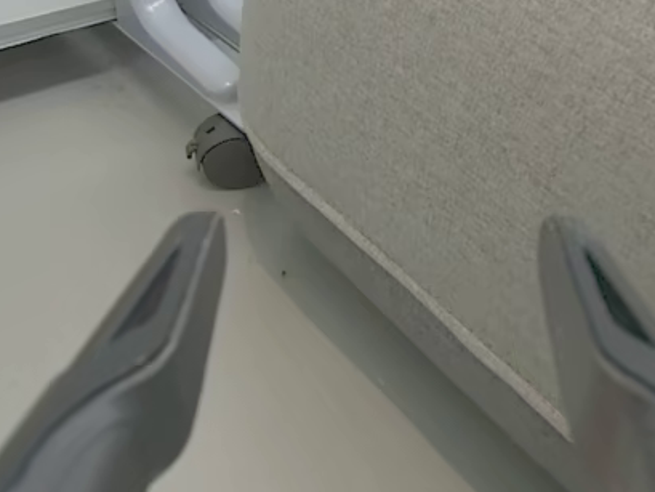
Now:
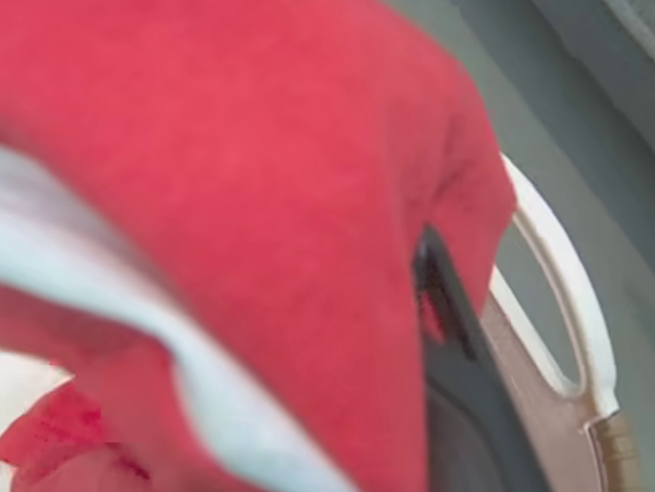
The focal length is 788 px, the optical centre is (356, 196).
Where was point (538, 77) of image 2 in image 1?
[506, 479]
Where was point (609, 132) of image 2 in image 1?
out of view
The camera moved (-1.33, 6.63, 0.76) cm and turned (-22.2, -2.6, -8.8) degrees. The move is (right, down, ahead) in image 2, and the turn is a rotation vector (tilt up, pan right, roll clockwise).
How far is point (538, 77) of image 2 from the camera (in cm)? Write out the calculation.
Same point in image 1: (506, 479)
Lens distortion: small
With the camera's turn undone = (506, 479) rotated by (22.2, 2.6, 8.8) degrees = (513, 185)
Shift in y = 185 - 77 = 108 px
Pixels from centre = 185 - 196 = -11 px
Depth = (focal length · move down - pixels from centre · move ahead) / shift = (788 · 6.63 - (-11) · 0.76) / 108 = (5224.44 - (-8.36)) / 108 = 5232.8 / 108 = 48.5 cm
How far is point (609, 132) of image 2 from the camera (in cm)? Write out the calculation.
Same point in image 1: out of view, so can't triangulate
Depth by eye ≈ 47.0 cm
